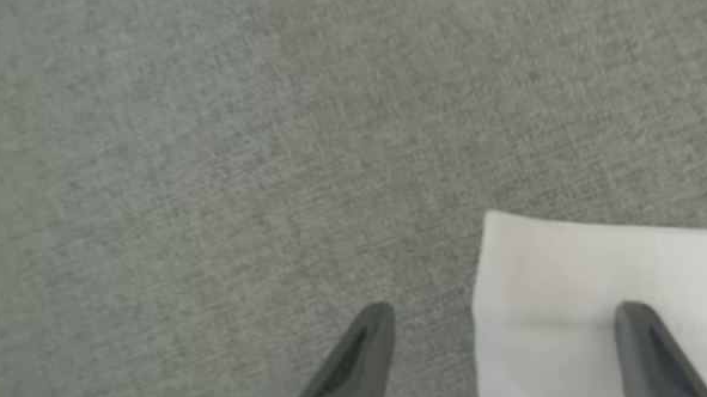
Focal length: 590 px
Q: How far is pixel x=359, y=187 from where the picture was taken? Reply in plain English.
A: It's roughly 11.4 centimetres from the lens.
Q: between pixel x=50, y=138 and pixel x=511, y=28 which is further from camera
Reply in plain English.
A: Pixel x=50, y=138 is further away.
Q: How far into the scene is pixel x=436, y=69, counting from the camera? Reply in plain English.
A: About 11.2 centimetres.
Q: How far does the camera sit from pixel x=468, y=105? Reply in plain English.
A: It's 10.9 centimetres away.
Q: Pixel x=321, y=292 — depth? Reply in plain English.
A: 11.3 centimetres or so.
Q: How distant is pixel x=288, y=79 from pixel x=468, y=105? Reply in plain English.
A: Close to 3.6 centimetres.
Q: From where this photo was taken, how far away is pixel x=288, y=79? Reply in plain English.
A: Somewhere near 12.3 centimetres.
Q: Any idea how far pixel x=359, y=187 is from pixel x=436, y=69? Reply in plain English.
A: Straight line: 2.6 centimetres.
